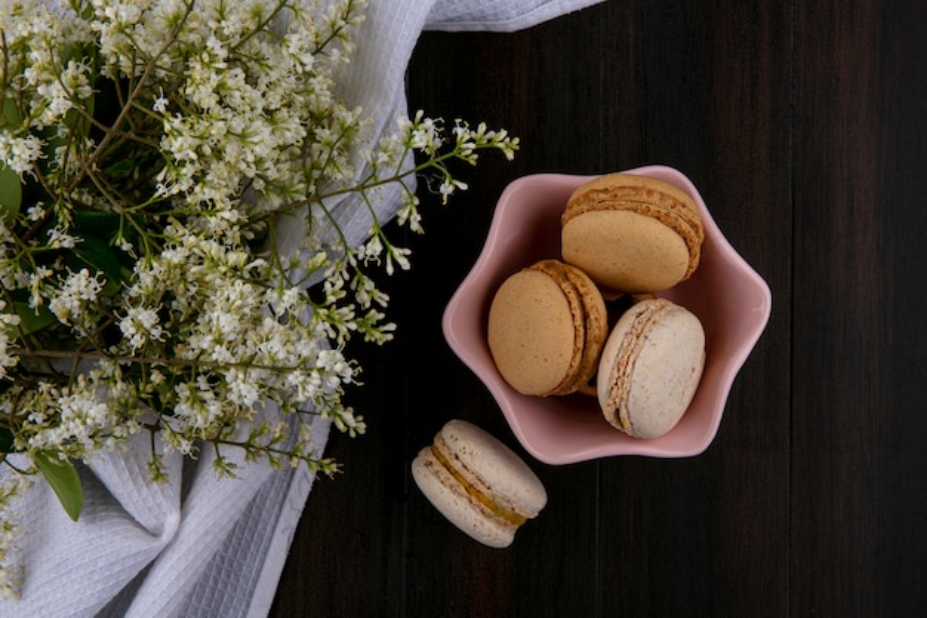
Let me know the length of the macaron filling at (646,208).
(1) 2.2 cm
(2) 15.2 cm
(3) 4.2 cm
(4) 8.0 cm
3

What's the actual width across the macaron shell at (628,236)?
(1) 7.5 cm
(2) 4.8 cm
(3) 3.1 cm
2

